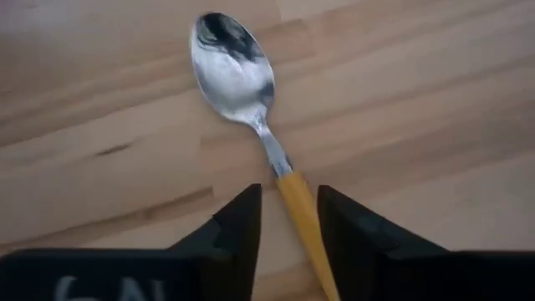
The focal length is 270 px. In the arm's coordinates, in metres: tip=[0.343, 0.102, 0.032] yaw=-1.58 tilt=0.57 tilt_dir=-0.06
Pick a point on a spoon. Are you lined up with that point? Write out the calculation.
Spoon: at (250, 109)
Going straight down, the gripper lands at: (286, 203)
Gap right in the picture ≈ -0.019 m
Gap up in the picture ≈ 0.051 m
Picture right, in the arm's axes = (cos(yaw), sin(yaw)) = (cos(-1.58), sin(-1.58)) = (-0.009, -1.000)
Picture up, in the arm's axes = (-sin(yaw), cos(yaw)) = (1.000, -0.009)
Move = gap right × picture right + gap up × picture up = -0.019 × (-0.009, -1.000) + 0.051 × (1.000, -0.009) = (0.051, 0.019) m
Goal = tip + move = (0.343, 0.102) + (0.051, 0.019) = (0.394, 0.121) m
Length of the move = √(0.051² + 0.019²) = 0.054 m
Lined up (within 0.02 m)? 0.054 ≥ 0.02, so no
